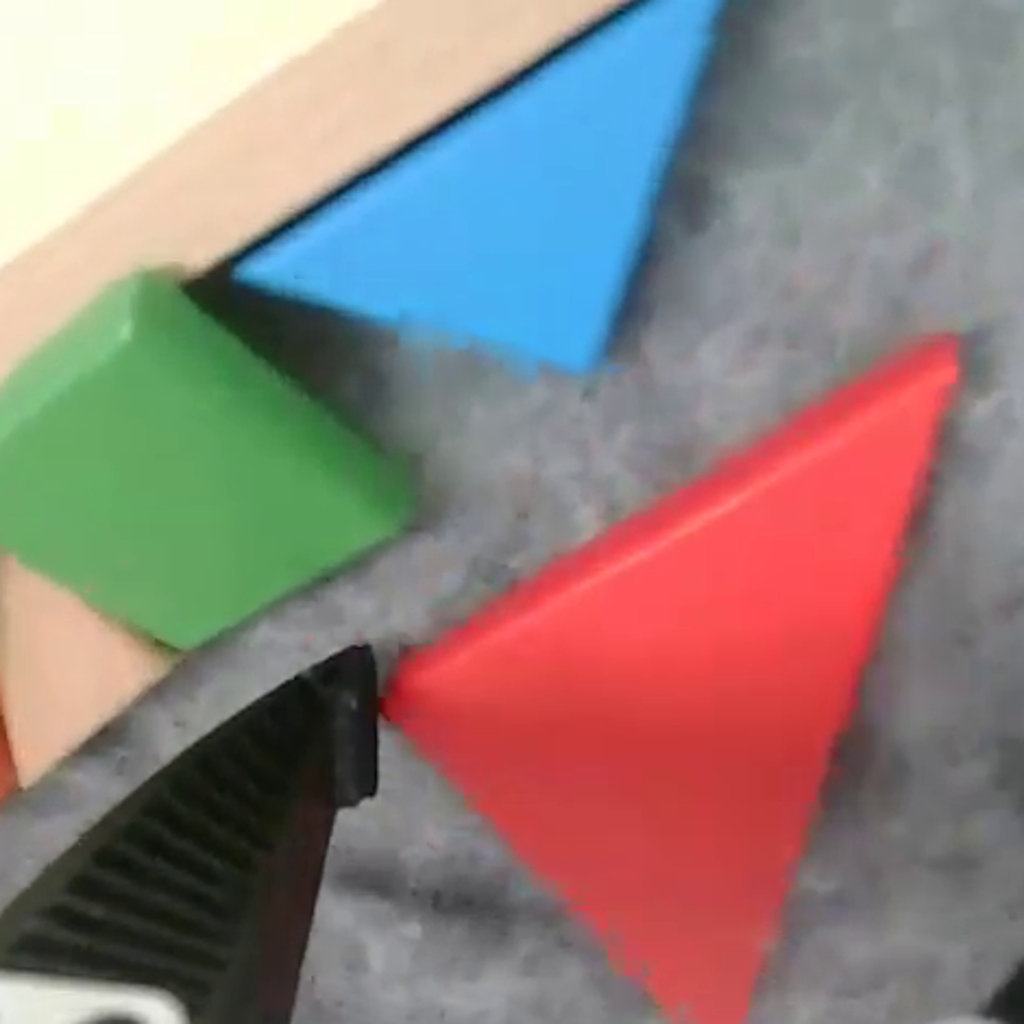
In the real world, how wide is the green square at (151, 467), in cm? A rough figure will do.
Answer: It's about 4 centimeters across.
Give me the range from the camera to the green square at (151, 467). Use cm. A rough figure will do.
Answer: It's 10 centimeters away.
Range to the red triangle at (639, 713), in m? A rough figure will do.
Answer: Roughly 0.11 meters from the viewpoint.
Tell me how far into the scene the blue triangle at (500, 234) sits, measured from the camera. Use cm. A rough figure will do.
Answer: Estimated at 9 centimeters.
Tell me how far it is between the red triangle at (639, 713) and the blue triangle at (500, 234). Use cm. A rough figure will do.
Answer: That's roughly 6 centimeters.
